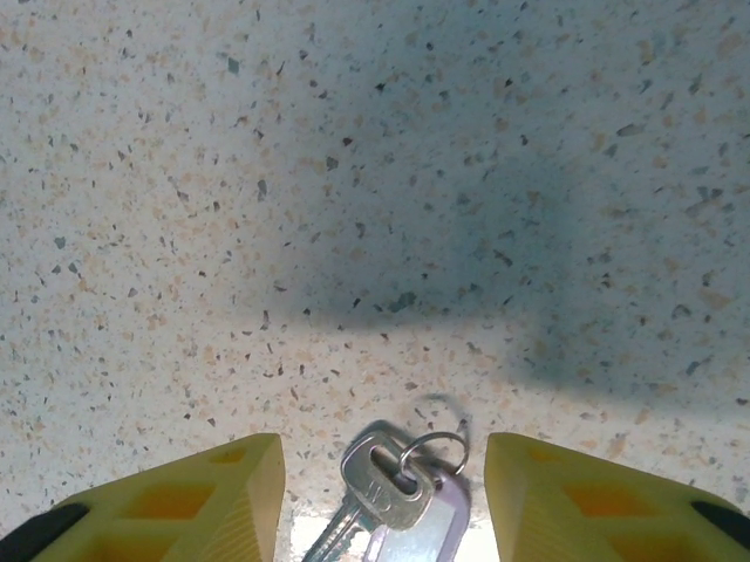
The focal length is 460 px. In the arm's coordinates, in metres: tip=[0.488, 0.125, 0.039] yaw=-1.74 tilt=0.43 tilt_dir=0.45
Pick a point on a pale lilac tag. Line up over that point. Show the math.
Pale lilac tag: pixel (424, 528)
Spot straight below the gripper: (408, 410)
Offset right in the image ≈ 0.005 m
Offset up in the image ≈ -0.033 m
Image right, in the arm's axes = (cos(yaw), sin(yaw)) = (cos(-1.74), sin(-1.74)) = (-0.168, -0.986)
Image up, in the arm's axes = (-sin(yaw), cos(yaw)) = (0.986, -0.168)
Move = offset right × image right + offset up × image up = 0.005 × (-0.168, -0.986) + (-0.033) × (0.986, -0.168) = (-0.033, 0.001) m
New position = tip + move = (0.488, 0.125) + (-0.033, 0.001) = (0.455, 0.126) m
Length of the move = √((-0.033)² + 0.001²) = 0.033 m
Lined up already (within 0.02 m)? 0.033 ≥ 0.02, so no
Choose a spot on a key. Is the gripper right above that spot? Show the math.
Key: pixel (376, 482)
Spot straight below the gripper: (408, 410)
Offset right in the image ≈ -0.009 m
Offset up in the image ≈ -0.021 m
Image right, in the arm's axes = (cos(yaw), sin(yaw)) = (cos(-1.74), sin(-1.74)) = (-0.168, -0.986)
Image up, in the arm's axes = (-sin(yaw), cos(yaw)) = (0.986, -0.168)
Move = offset right × image right + offset up × image up = -0.009 × (-0.168, -0.986) + (-0.021) × (0.986, -0.168) = (-0.019, 0.012) m
New position = tip + move = (0.488, 0.125) + (-0.019, 0.012) = (0.469, 0.137) m
Length of the move = √((-0.019)² + 0.012²) = 0.022 m
Lined up (within 0.02 m)? 0.022 ≥ 0.02, so no
